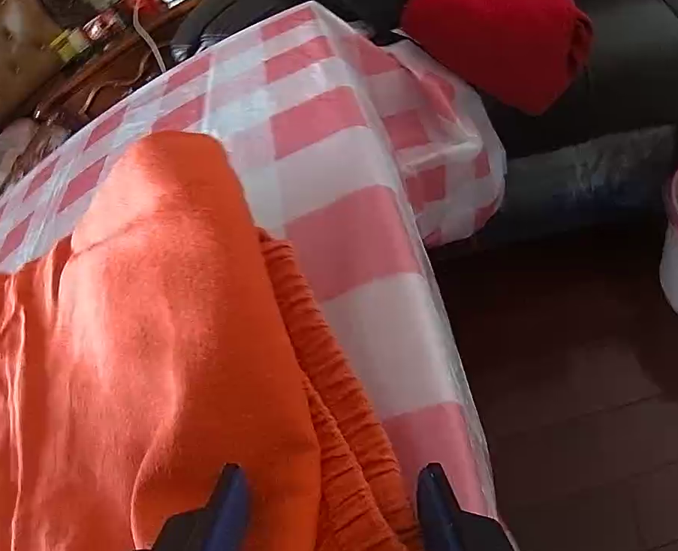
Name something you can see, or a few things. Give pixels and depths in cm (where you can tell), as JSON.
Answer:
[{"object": "orange pants", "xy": [119, 392], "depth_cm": 14.3}, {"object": "red-and-white checked tablecloth", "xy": [367, 182], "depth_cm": 21.7}, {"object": "black leather sofa", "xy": [652, 17]}, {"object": "red cushion", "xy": [502, 32], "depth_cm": 45.3}, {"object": "elastic waistband", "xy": [352, 468], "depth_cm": 11.1}]

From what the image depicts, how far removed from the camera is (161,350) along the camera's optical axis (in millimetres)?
134

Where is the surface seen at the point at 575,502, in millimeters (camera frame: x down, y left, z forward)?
(324, -362, 572)

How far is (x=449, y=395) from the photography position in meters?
0.144

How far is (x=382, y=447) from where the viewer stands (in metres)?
0.118

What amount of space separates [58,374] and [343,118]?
0.662ft

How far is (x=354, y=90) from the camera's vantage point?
285mm

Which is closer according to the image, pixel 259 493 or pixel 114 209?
pixel 259 493

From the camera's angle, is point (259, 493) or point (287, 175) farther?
point (287, 175)

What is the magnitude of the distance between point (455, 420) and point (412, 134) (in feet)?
1.470

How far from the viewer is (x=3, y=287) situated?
23.9 cm

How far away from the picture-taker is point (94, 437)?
147 mm

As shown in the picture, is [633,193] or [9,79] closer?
[633,193]

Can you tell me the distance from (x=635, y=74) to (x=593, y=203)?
0.253 m

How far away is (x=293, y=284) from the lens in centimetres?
15.1

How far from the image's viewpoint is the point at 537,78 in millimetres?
491

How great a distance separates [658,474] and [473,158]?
0.540 meters

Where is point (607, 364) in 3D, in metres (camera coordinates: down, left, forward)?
(0.130, -0.451, 0.677)
